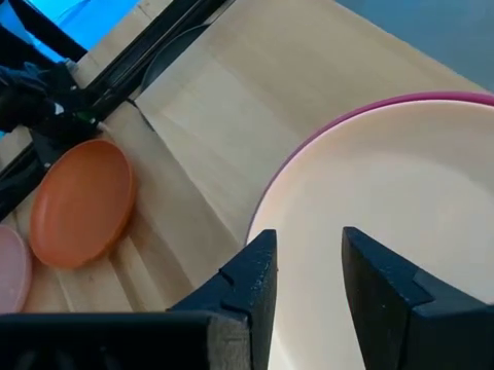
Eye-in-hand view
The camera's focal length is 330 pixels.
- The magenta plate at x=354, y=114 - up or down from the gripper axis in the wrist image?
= up
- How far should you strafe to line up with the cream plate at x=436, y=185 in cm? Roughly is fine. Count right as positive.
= 8
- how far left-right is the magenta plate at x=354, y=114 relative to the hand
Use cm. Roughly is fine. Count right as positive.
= 3
